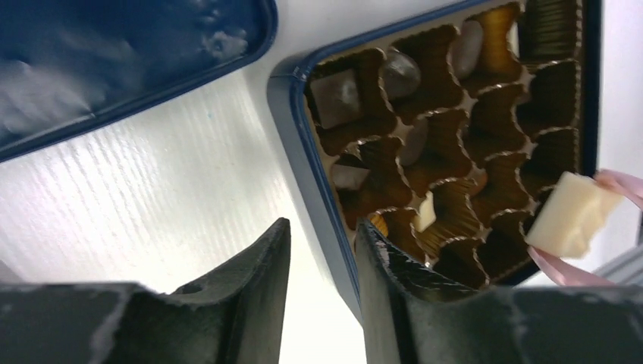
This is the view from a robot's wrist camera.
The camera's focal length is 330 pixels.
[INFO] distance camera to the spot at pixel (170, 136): 17.2 cm
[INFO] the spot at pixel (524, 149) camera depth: 20.1 cm
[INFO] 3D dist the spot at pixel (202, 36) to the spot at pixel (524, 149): 19.5 cm
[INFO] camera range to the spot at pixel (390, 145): 17.2 cm
